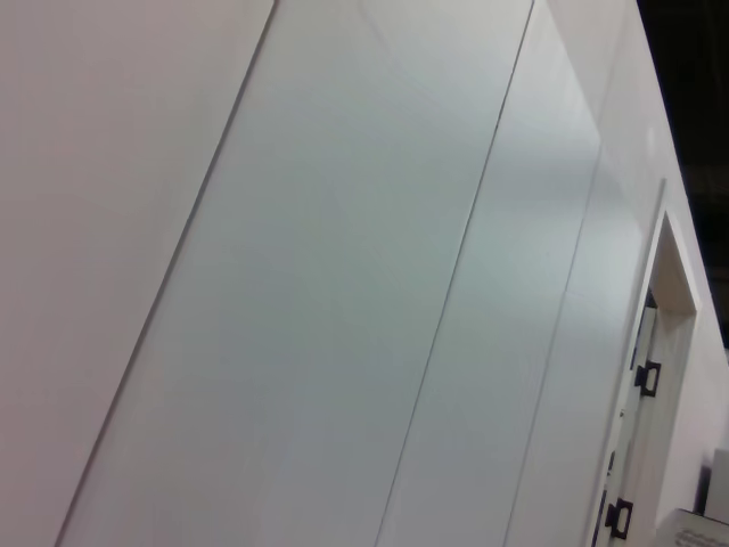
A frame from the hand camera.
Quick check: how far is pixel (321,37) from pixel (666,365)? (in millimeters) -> About 2236mm.
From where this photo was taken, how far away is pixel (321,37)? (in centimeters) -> About 57.0cm.
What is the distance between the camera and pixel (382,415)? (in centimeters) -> About 71.7cm.
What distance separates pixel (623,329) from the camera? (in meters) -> About 1.527m.
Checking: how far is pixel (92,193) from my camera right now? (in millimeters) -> About 416mm.
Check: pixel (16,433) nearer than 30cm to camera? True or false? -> False.
